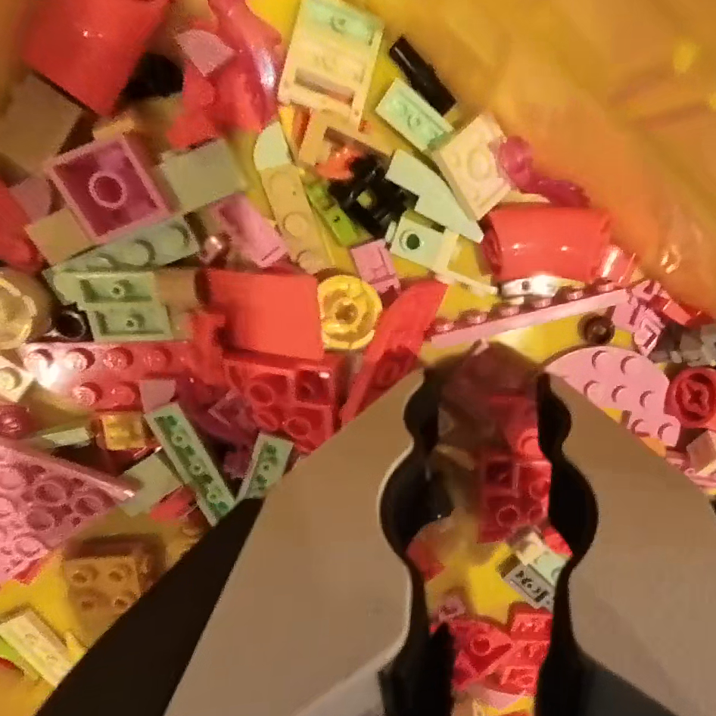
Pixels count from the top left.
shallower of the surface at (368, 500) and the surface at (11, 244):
surface at (368, 500)
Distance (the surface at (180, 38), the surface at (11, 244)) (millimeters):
53
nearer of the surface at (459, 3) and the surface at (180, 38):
surface at (459, 3)
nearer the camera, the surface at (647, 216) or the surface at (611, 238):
surface at (647, 216)
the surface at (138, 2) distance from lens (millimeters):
126
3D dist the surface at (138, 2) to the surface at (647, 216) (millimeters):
98
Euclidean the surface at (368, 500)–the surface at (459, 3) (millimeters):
80
